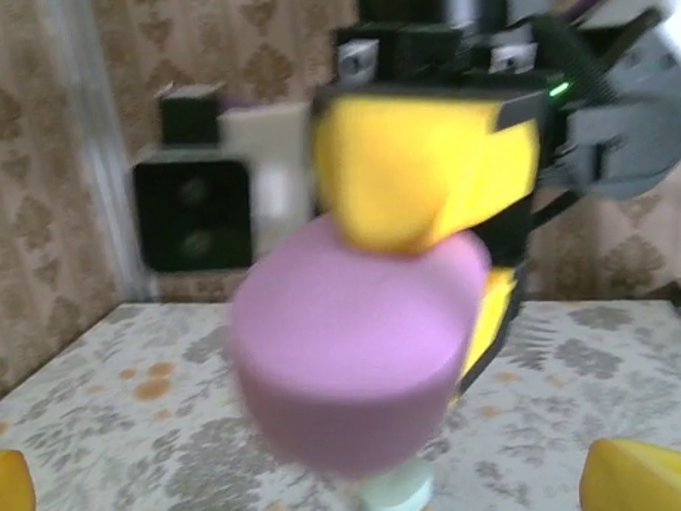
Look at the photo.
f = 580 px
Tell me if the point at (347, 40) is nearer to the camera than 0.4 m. Yes
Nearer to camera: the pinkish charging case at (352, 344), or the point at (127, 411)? Closer: the pinkish charging case at (352, 344)
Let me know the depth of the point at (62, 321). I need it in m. Maybe 0.727 m.
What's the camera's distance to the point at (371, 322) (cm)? I'd say 8.9 cm.
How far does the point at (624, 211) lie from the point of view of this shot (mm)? 694 mm.
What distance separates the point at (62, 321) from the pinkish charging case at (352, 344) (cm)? They're about 74.2 cm apart.
